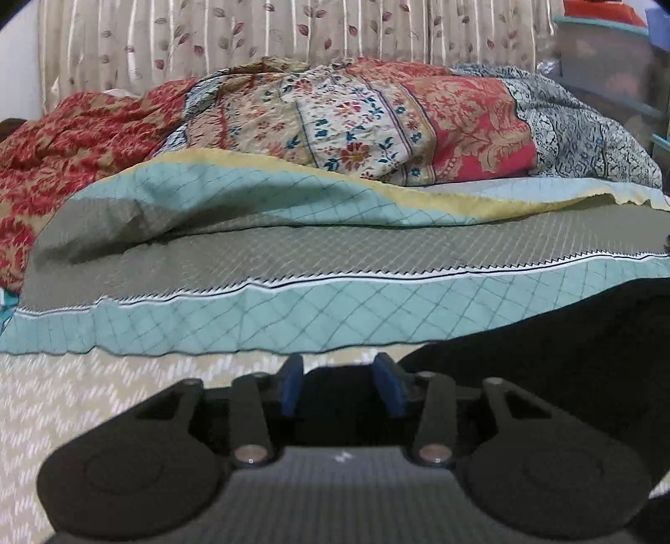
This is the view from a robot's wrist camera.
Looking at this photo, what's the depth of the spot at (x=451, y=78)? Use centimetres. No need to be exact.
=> roughly 45 cm
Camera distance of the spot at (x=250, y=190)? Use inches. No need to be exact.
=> roughly 15 in
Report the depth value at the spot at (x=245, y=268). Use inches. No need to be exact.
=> roughly 13 in
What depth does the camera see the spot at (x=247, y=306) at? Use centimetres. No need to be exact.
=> roughly 30 cm
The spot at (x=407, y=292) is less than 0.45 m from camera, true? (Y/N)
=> Y
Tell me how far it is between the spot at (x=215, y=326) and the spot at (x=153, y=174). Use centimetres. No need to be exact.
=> roughly 29 cm
